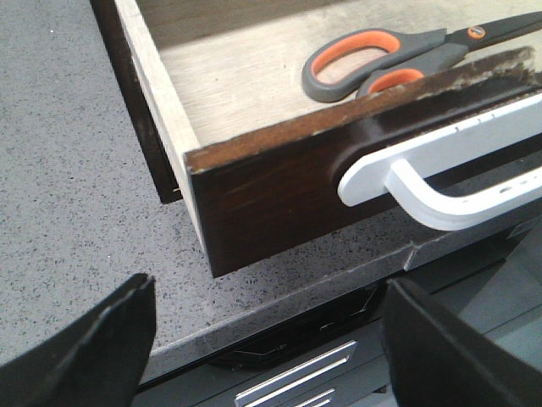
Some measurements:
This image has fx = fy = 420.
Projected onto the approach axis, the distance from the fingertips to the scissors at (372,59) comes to 0.191 m.
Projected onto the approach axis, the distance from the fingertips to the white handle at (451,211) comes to 0.037 m.
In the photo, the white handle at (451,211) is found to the right of the gripper.
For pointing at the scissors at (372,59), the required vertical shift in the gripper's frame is up.
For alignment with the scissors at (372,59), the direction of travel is right.
